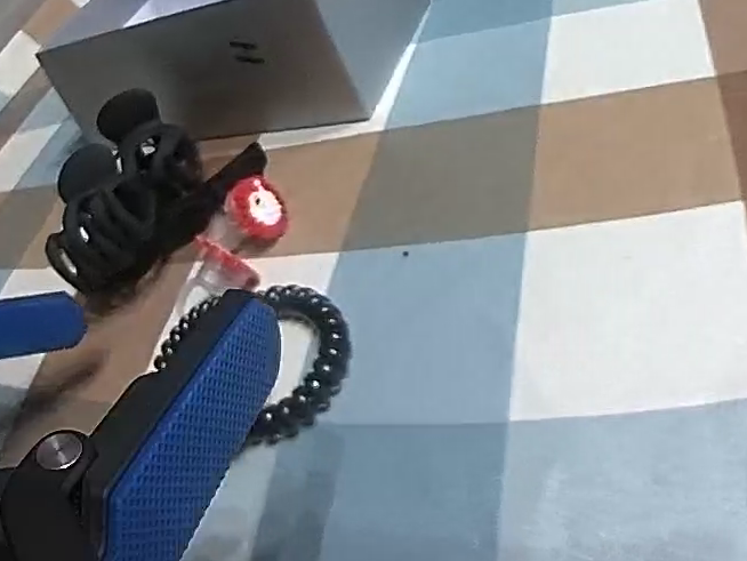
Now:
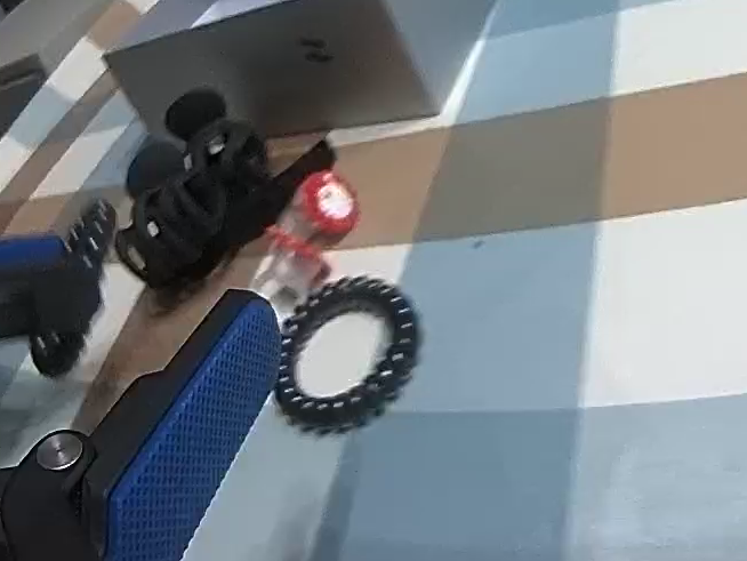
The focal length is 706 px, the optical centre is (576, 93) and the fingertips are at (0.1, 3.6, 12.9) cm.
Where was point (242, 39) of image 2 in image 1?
[174, 39]
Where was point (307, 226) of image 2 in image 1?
[237, 233]
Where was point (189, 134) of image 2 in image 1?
[120, 136]
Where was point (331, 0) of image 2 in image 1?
[263, 2]
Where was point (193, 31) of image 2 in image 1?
[126, 30]
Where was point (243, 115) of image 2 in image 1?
[175, 118]
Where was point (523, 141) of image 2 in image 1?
[454, 148]
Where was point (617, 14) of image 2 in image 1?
[550, 20]
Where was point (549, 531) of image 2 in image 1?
[481, 545]
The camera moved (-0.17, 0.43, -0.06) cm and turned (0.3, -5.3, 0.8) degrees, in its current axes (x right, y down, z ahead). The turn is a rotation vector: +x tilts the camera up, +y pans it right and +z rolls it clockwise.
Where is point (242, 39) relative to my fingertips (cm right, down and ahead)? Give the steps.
In image 1: (174, 39)
Lens distortion: too large to triangulate
Depth ≈ 27.7 cm
Right of the camera ≈ -14.3 cm
Down from the camera ≈ -2.3 cm
From the fingertips = (right, down, depth) - fingertips = (-14.3, -2.3, 27.7) - (0.1, 3.6, 12.9) = (-14.4, -5.9, 14.8) cm
Would the fingertips close on that exact spot? no
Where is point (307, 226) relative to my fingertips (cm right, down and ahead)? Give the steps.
In image 1: (237, 233)
Lens distortion: too large to triangulate
Depth ≈ 24.6 cm
Right of the camera ≈ -10.0 cm
Down from the camera ≈ 5.0 cm
From the fingertips = (right, down, depth) - fingertips = (-10.0, 5.0, 24.6) - (0.1, 3.6, 12.9) = (-10.1, 1.4, 11.7) cm
Would the fingertips close on that exact spot? no
